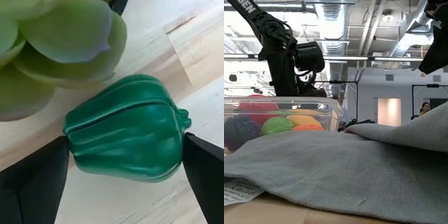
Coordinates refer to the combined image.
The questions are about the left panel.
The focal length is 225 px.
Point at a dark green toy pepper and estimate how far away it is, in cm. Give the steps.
Pixel: (129, 128)
Edges: (66, 115), (184, 134)
Span in the image = sqrt((184 - 66)**2 + (134 - 115)**2) = 120 px
Physical span ~ 5.2 cm
Depth = focal length * physical span / span in the image = 225 * 5.2 / 120 = 9.8 cm
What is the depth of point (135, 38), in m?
0.125
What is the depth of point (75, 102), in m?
0.123
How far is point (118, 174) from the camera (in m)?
0.099
